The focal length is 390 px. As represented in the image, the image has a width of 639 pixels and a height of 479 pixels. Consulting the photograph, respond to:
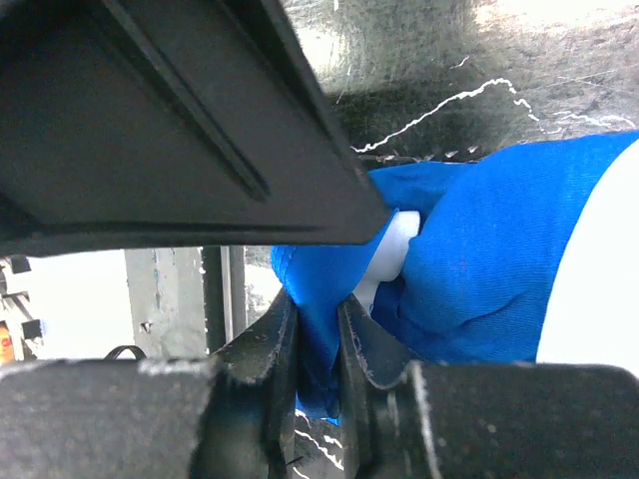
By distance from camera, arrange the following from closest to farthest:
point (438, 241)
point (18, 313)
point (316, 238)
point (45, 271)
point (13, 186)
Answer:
point (13, 186) < point (316, 238) < point (438, 241) < point (45, 271) < point (18, 313)

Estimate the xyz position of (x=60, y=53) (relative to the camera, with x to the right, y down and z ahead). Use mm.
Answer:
(-41, -30, 61)

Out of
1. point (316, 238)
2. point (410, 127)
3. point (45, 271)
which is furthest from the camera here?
point (45, 271)

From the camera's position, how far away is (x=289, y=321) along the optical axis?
0.349 feet

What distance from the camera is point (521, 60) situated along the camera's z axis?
11.1 centimetres

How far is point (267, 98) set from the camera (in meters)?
0.078

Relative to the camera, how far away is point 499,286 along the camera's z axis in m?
0.103

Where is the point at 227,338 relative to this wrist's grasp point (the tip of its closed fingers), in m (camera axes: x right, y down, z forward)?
(-0.064, 0.045, 0.117)

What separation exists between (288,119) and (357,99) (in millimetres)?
79

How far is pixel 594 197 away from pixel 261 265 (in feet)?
0.510

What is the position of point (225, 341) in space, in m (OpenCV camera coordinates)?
(-0.067, 0.067, 0.268)

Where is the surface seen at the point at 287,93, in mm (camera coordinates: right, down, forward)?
(-7, -31, 80)

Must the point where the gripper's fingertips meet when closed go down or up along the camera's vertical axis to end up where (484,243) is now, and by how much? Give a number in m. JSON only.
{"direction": "up", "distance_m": 0.019}

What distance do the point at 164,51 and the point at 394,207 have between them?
8.2 cm

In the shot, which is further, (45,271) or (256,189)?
(45,271)

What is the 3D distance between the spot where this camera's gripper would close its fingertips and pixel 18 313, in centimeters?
73.6

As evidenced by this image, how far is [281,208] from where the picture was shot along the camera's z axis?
0.085 m

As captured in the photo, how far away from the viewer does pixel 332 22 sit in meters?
0.153

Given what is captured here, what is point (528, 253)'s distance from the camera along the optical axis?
99 mm

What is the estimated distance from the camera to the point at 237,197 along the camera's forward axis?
80mm

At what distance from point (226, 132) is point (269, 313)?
0.054 m

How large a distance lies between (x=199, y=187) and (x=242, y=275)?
0.159 m

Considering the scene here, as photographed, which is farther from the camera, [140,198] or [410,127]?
[410,127]

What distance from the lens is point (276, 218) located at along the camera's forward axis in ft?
0.278

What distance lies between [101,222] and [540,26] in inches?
4.73

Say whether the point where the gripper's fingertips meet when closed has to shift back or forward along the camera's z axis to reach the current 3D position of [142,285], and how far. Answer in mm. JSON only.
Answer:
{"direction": "forward", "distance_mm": 161}
